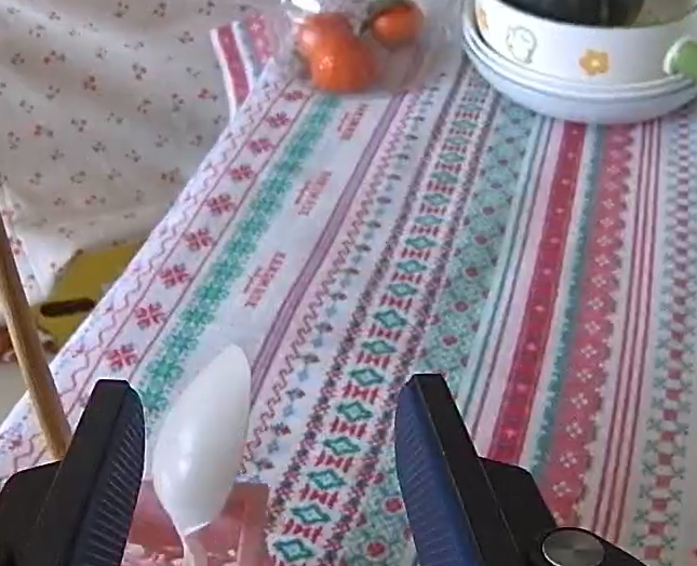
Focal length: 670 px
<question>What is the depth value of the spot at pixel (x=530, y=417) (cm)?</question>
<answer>approximately 33.9cm</answer>
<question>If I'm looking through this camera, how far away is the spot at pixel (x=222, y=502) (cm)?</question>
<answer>approximately 20.3cm</answer>
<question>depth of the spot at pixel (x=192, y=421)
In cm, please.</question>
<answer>approximately 19.7cm</answer>
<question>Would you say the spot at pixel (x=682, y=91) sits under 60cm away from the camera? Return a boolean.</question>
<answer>true</answer>
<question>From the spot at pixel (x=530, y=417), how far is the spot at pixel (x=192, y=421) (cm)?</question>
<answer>approximately 18.6cm</answer>
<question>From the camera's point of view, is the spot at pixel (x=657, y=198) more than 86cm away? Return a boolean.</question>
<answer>false</answer>
